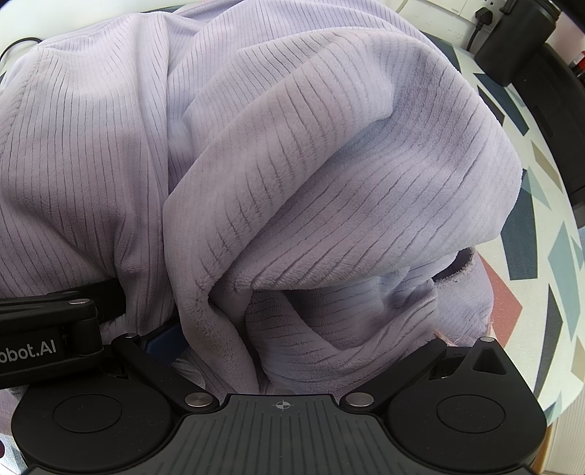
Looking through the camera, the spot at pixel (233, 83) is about 9 centimetres away.
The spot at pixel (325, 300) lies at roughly 9 centimetres from the camera.
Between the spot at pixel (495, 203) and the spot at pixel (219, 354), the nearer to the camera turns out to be the spot at pixel (495, 203).
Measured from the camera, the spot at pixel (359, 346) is 9 centimetres away.
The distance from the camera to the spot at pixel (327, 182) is 7 centimetres.
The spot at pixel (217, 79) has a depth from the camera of 9 centimetres.
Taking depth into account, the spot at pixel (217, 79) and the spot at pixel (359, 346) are 12 centimetres apart.
